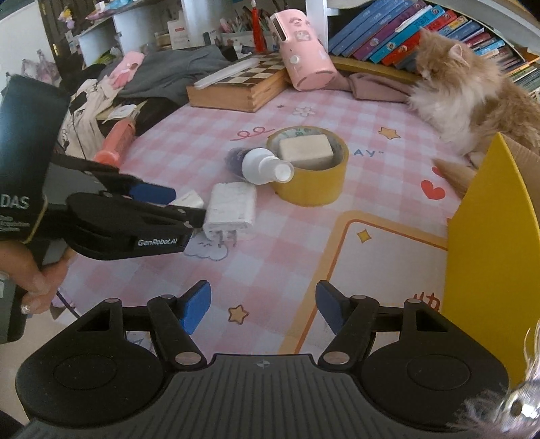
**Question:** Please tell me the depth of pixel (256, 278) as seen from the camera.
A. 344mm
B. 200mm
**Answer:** B

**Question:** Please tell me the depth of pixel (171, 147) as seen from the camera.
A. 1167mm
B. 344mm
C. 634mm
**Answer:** B

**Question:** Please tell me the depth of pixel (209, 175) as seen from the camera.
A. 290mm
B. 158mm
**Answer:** A

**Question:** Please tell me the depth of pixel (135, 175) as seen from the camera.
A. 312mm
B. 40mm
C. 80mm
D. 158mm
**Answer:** A

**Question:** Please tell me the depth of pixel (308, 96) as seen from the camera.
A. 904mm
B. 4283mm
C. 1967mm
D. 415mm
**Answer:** D

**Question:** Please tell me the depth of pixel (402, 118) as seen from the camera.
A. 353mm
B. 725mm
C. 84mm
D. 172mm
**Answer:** A

